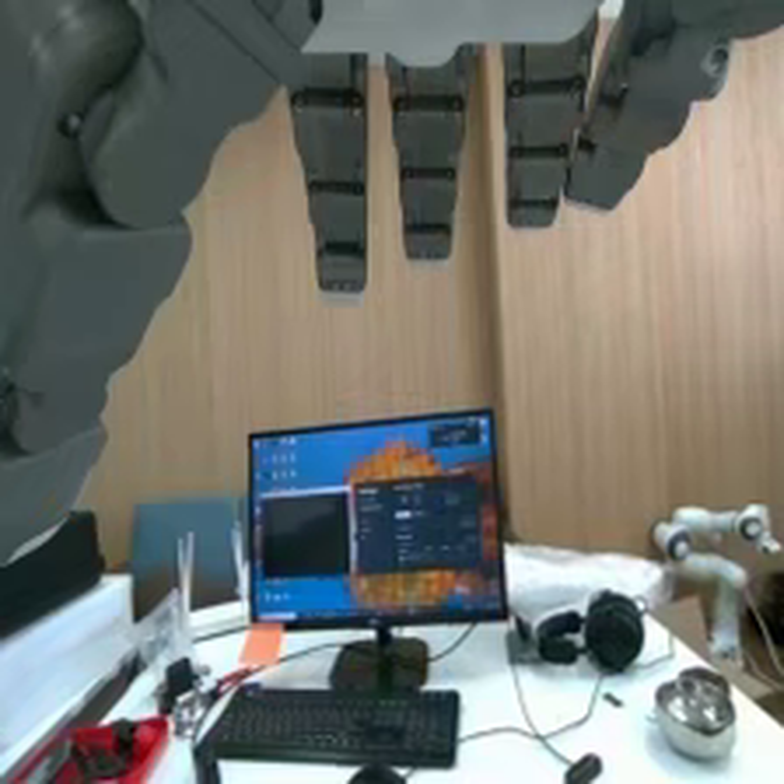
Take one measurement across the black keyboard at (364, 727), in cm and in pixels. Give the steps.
True span ≈ 43.5 cm
Edge pixels: (219, 723), (457, 731)
Span in pixels = √((457 − 219)² + (731 − 723)²) = 238 px
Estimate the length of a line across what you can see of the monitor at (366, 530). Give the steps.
True span ≈ 53.7 cm
Edge pixels: (251, 538), (499, 522)
Span in pixels = √((499 − 251)² + (538 − 522)²) = 249 px
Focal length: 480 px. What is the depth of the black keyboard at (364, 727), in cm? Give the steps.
Depth = focal length × true span ÷ span in pixels = 480 × 43.5 ÷ 238 = 87.7 cm
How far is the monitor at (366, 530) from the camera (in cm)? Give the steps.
Depth = focal length × true span ÷ span in pixels = 480 × 53.7 ÷ 249 = 103.5 cm
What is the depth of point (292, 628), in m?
1.02
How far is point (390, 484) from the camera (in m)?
1.03
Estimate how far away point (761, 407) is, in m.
2.69
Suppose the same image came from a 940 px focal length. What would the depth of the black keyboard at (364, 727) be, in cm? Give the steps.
Depth = focal length × true span ÷ span in pixels = 940 × 43.5 ÷ 238 = 171.8 cm
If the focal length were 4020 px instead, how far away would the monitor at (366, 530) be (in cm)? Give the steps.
Depth = focal length × true span ÷ span in pixels = 4020 × 53.7 ÷ 249 = 867.0 cm
